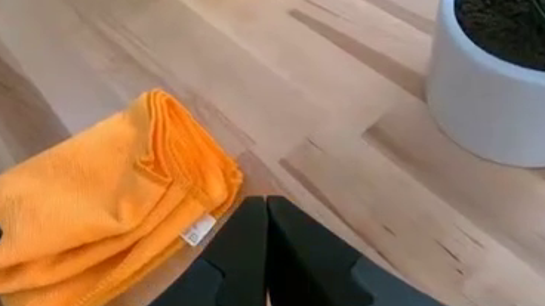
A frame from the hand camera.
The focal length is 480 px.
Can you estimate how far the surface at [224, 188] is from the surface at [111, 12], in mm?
The distance is about 211mm.
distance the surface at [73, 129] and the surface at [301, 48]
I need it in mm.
Straight line: 175mm.
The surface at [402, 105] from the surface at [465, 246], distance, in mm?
I get 93mm.
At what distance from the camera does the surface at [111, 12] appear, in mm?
The surface at [111, 12] sits about 396mm away.
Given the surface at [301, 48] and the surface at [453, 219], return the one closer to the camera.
Going with the surface at [453, 219].
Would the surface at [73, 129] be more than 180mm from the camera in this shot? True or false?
true
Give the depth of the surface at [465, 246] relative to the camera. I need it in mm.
Roughly 257mm from the viewpoint.
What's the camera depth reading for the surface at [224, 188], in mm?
The camera is 284mm from the surface at [224, 188].
